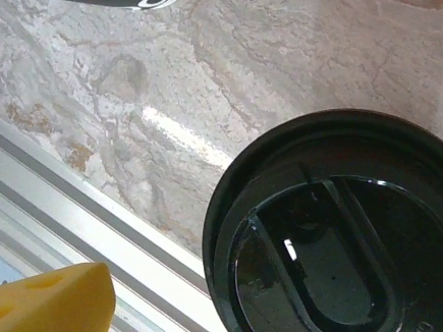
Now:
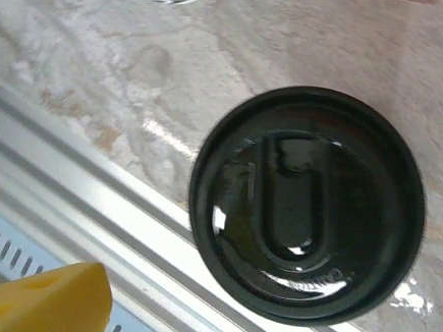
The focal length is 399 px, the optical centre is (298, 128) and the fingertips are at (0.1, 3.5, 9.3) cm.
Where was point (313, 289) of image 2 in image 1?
out of view
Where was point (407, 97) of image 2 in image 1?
[408, 116]
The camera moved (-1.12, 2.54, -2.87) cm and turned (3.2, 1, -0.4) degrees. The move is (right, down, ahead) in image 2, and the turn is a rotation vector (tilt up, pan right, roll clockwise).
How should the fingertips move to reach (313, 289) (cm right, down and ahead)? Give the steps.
Same point in image 1: out of view, so can't triangulate
Depth by eye ≈ 13.9 cm
Right of the camera = (x − centre x) × depth ÷ focal length = (313 − 298) × 13.9 ÷ 399 = 0.5 cm
Down from the camera = (y − centre y) × depth ÷ focal length = (289 − 128) × 13.9 ÷ 399 = 5.6 cm
Offset = (right, down, depth) − fingertips = (0.5, 5.6, 13.9) − (0.1, 3.5, 9.3) = (0.4, 2.1, 4.6) cm
Between the fingers? no
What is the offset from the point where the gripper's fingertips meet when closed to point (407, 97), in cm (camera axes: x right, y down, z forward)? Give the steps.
Same point in image 1: (408, 116)
Lens distortion: small
Corrected for the turn = (408, 116) rotated by (-3.2, -1, 0.4) degrees = (401, 139)
Shift in y = 139 − 97 = 42 px
Pixels from centre = 139 − 128 = 11 px
Depth = (focal length × move down − pixels from centre × move ahead) ÷ shift = (399 × 2.54 − 11 × (-2.87)) ÷ 42 = (1013.46 − (-31.57)) ÷ 42 = 1045.03 ÷ 42 = 24.9 cm
Right of the camera = (x − centre x) × depth ÷ focal length = (407 − 298) × 24.9 ÷ 399 = 6.8 cm
Down from the camera = (y − centre y) × depth ÷ focal length = (97 − 128) × 24.9 ÷ 399 = -1.9 cm
Offset = (right, down, depth) − fingertips = (6.8, -1.9, 24.9) − (0.1, 3.5, 9.3) = (6.7, -5.4, 15.6) cm
Between the fingers? no
